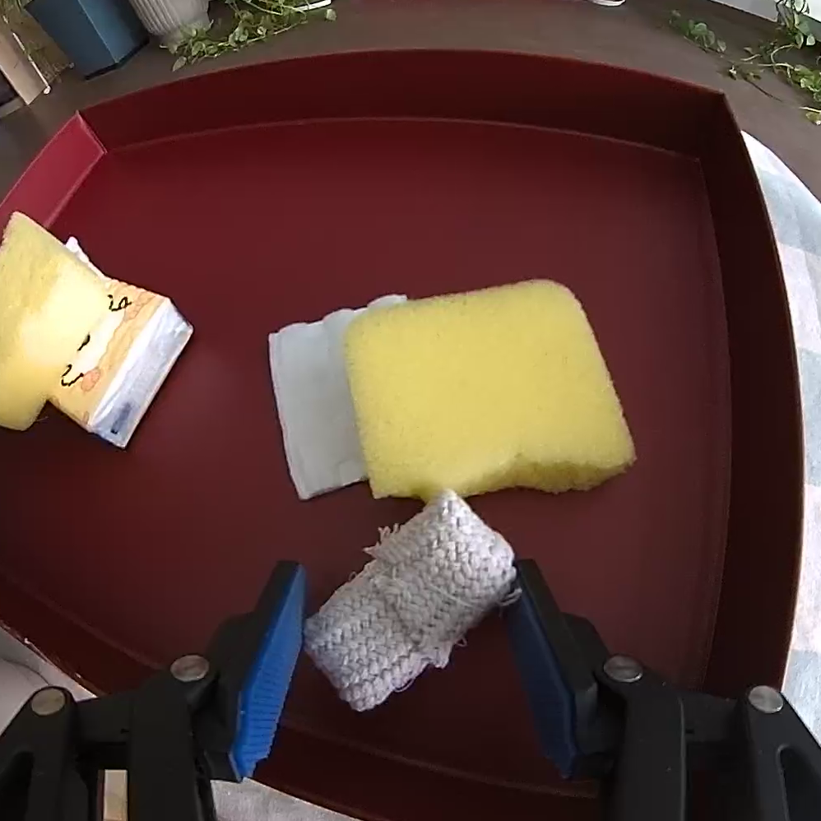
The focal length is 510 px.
viewer distance to the red tray @ (267, 196): 0.195 meters.
the yellow sponge @ (477, 392) real width: 0.064 meters.
